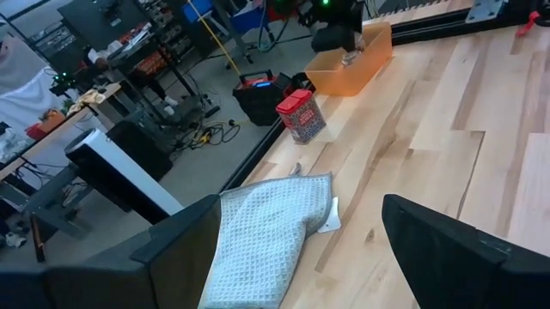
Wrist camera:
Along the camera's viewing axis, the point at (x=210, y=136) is 2989 mm out.
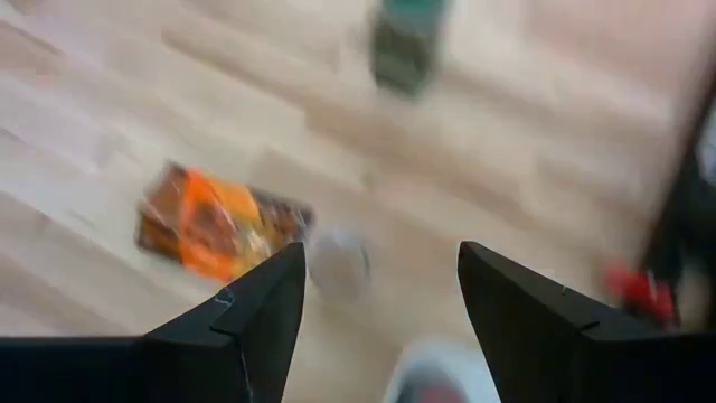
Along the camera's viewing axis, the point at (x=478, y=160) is 293 mm out.
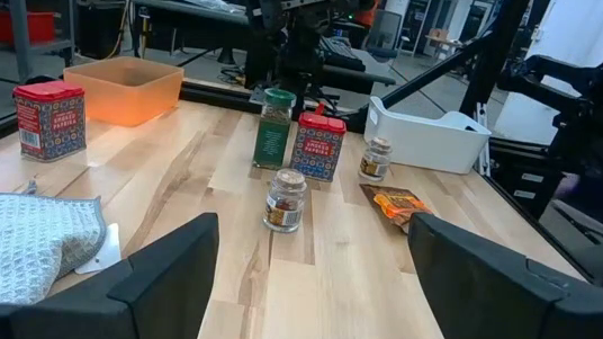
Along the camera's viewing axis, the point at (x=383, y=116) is 615 mm out.
